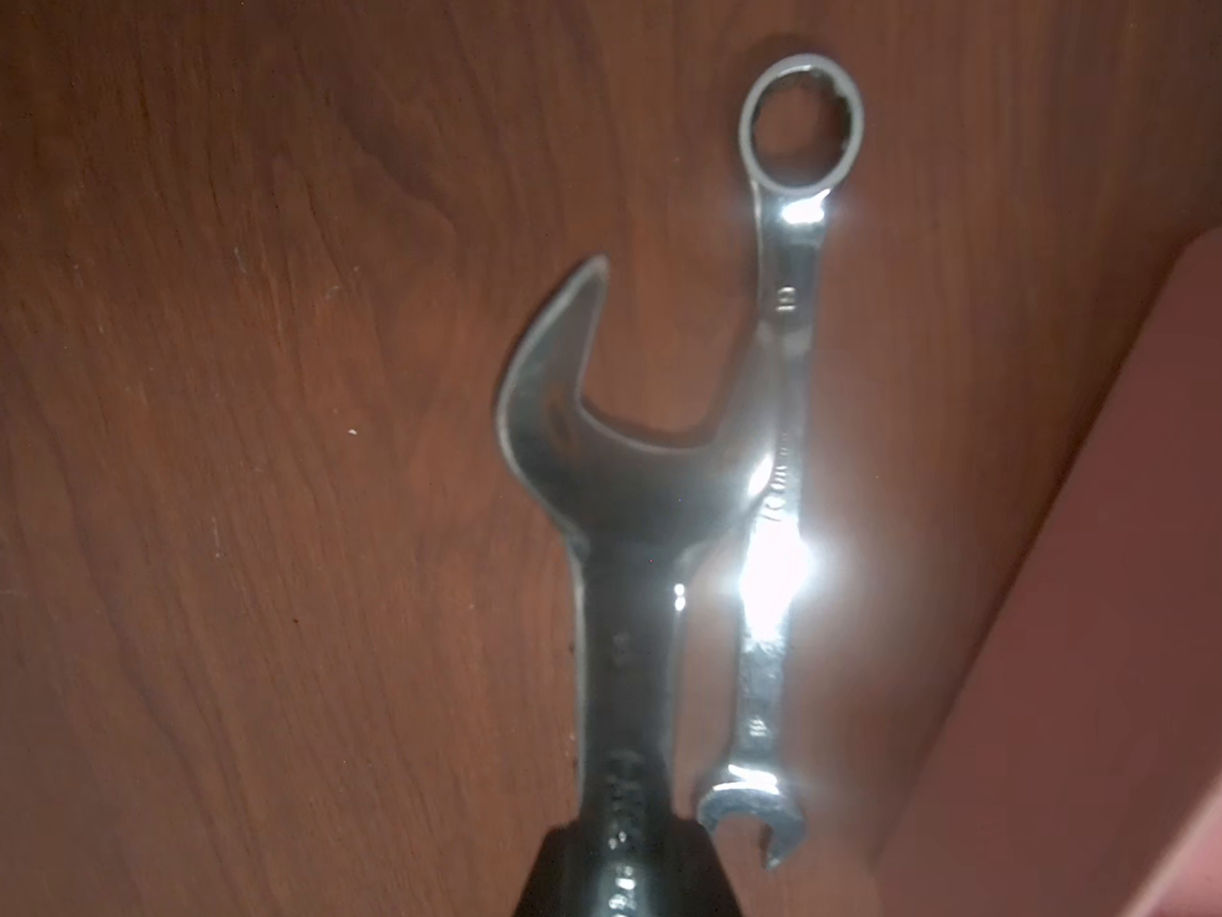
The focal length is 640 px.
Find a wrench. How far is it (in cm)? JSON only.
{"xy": [746, 786], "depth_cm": 22.4}
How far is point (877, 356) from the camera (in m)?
0.178
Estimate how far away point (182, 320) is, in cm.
19.0
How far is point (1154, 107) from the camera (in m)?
0.155
